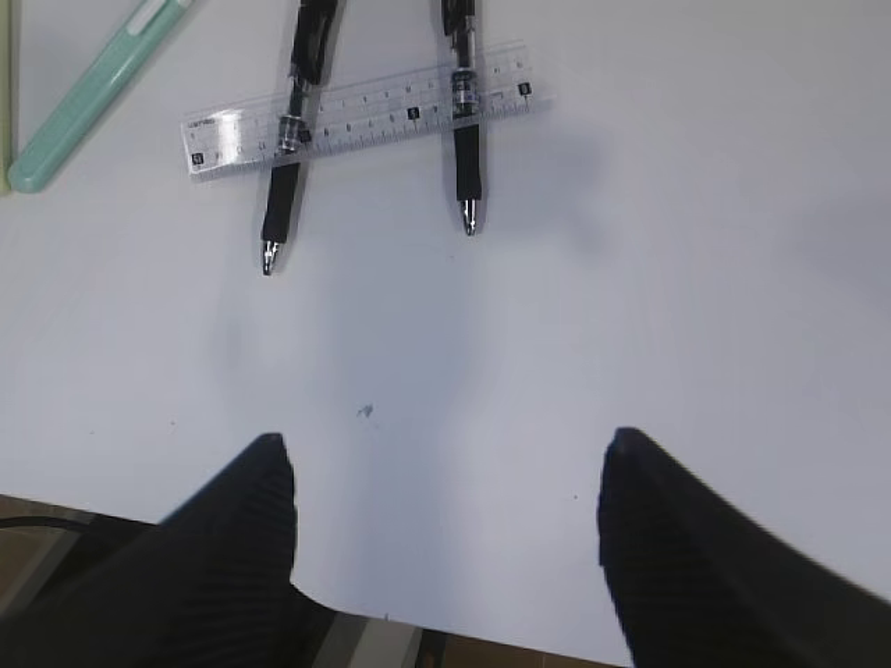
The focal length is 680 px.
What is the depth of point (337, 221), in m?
0.319
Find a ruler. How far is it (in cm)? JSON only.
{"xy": [233, 138], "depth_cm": 31.0}
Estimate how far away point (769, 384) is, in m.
0.309
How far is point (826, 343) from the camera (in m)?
0.307
